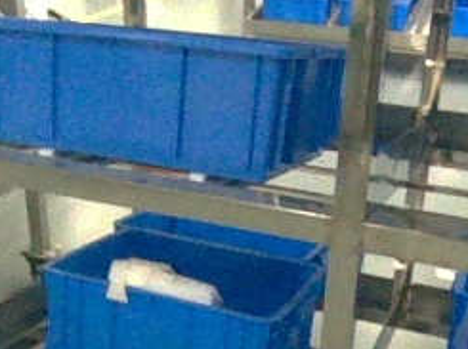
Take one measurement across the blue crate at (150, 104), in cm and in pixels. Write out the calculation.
Real span ≈ 17.1 cm
Edge pixels: (145, 163), (157, 32)
Span in pixels = sqrt((157 - 145)^2 + (163 - 32)^2) = 132 px
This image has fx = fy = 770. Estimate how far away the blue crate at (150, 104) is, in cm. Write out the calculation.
Depth = focal length * real span / span in pixels = 770 * 17.1 / 132 = 99.8 cm
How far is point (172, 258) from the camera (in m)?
1.498
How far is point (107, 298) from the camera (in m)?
1.267
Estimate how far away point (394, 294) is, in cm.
170.3
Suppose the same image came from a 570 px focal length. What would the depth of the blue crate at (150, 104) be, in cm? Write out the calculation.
Depth = focal length * real span / span in pixels = 570 * 17.1 / 132 = 73.8 cm
